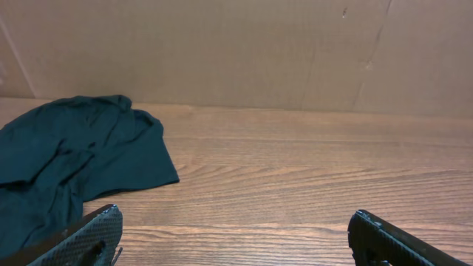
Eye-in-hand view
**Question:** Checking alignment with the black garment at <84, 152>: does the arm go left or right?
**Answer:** My answer: left.

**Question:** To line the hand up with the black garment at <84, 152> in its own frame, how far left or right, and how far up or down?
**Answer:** Move the gripper 24.1 cm left and 12.1 cm down.

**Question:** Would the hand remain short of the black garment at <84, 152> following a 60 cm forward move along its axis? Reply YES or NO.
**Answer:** NO

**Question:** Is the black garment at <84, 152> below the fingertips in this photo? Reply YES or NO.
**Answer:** NO.

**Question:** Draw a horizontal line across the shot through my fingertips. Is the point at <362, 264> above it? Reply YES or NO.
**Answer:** NO.

